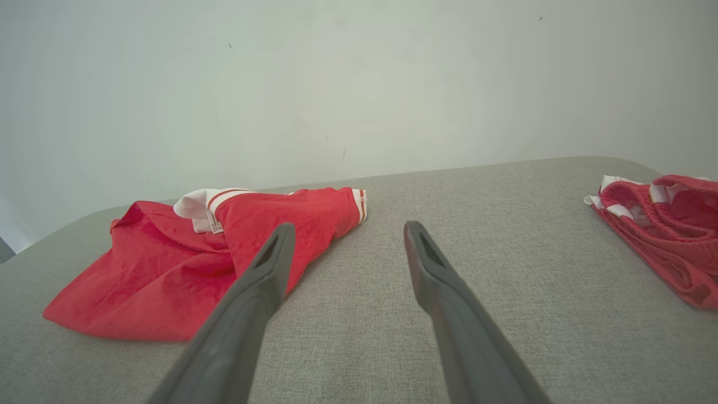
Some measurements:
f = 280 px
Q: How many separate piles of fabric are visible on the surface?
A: Two piles
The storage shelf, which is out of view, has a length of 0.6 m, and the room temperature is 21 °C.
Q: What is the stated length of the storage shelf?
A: 0.6 m
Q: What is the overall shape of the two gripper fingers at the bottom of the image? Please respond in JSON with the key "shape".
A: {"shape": "long and tapered"}
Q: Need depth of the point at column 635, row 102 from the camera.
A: 51.8 centimetres
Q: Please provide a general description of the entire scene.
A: Two crumpled pieces of red fabric with white trim lie on a grey, textured surface, one towards the left and the other at the right edge. A plain, pale wall stands behind the surface. Two dark gripper fingers extend into the view from the bottom.
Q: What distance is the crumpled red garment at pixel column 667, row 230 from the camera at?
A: 21.3 centimetres
